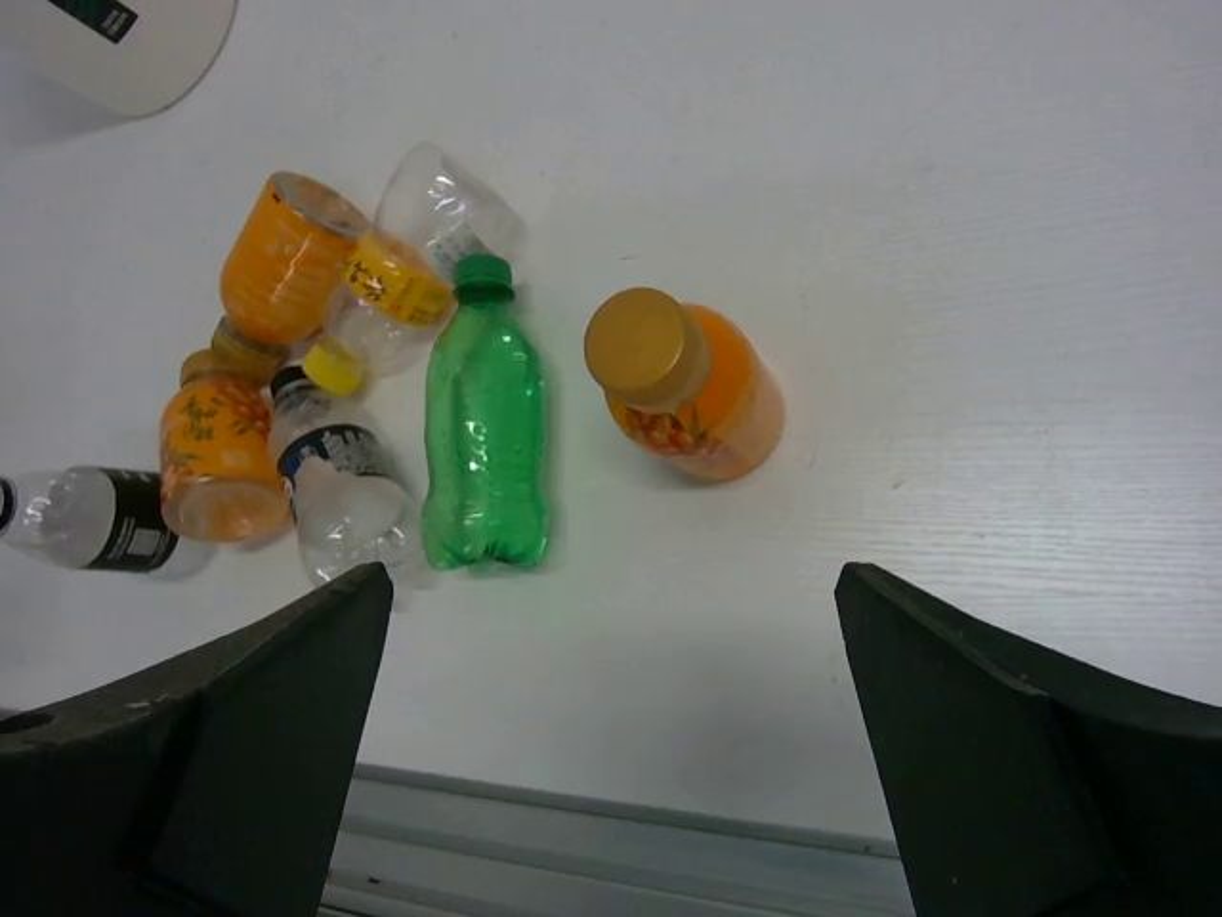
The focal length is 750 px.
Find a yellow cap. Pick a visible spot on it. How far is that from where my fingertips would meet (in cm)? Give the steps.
Where the fingertips would meet: pixel (610, 581), depth ≈ 14.9 cm
Yellow cap: pixel (646, 348), depth ≈ 24.7 cm
Forward = object depth − fingertip depth = 24.7 − 14.9 = 9.8 cm
Right of the fingertips ≈ 1.1 cm
Down from the fingertips ≈ -6.1 cm
Total distance = √(forward² + right² + down²) = √(9.8² + 1.1² + (-6.1)²) = 11.6 cm
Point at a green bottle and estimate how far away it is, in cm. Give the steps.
Position in the image: (485, 411)
Opposite edges: (485, 255), (485, 558)
Apparent span = 558 − 255 = 303 px
Physical span ≈ 15.7 cm
Distance from the camera = focal length × physical span / apparent span = 750 × 15.7 / 303 = 38.9 cm
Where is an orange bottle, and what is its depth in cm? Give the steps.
Position in the image: (694, 396)
Opposite edges: (629, 437), (737, 328)
Apparent span = √((737 − 629)² + (437 − 328)²) = 153 px
Physical span ≈ 5.9 cm
Distance from the camera = focal length × physical span / apparent span = 750 × 5.9 / 153 = 28.9 cm
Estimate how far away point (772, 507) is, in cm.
34.4
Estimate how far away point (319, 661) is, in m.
0.117
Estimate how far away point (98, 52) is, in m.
0.522
